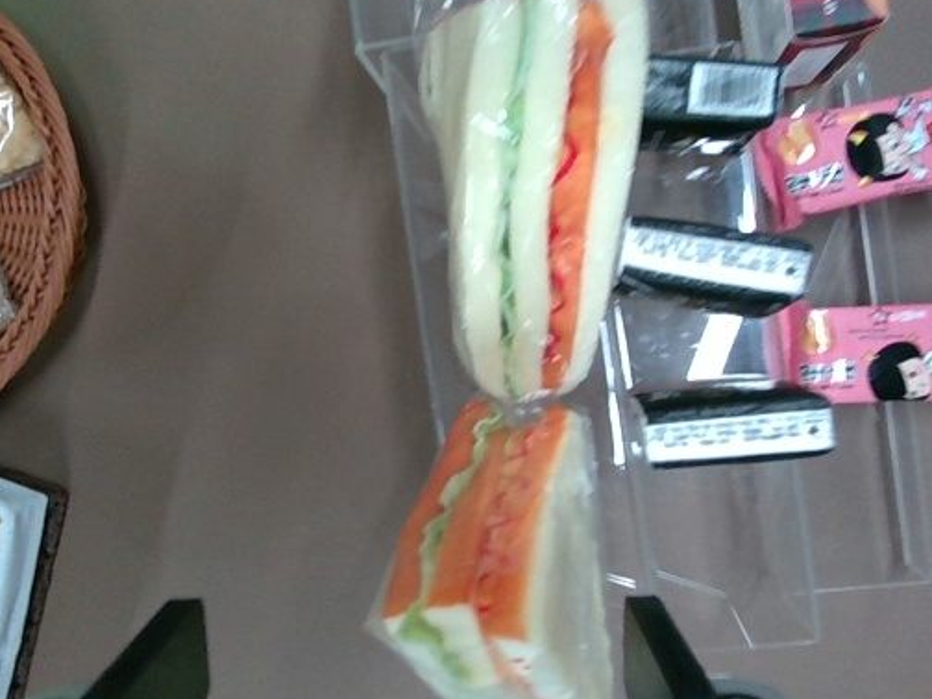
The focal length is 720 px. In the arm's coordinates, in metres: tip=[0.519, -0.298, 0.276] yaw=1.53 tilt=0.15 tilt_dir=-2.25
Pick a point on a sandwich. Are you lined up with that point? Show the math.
Sandwich: pixel (535, 71)
Going straight down, the gripper lands at: (458, 531)
Gap right in the image ≈ 0.025 m
Gap up in the image ≈ 0.128 m
Image right, in the arm's axes = (cos(yaw), sin(yaw)) = (cos(1.53), sin(1.53)) = (0.041, 0.999)
Image up, in the arm's axes = (-sin(yaw), cos(yaw)) = (-0.999, 0.041)
Move = gap right × image right + gap up × image up = 0.025 × (0.041, 0.999) + 0.128 × (-0.999, 0.041) = (-0.127, 0.030) m
New position = tip + move = (0.519, -0.298) + (-0.127, 0.030) = (0.392, -0.268) m
Length of the move = √((-0.127)² + 0.030²) = 0.130 m
Lined up (within 0.02 m)? 0.130 ≥ 0.02, so no
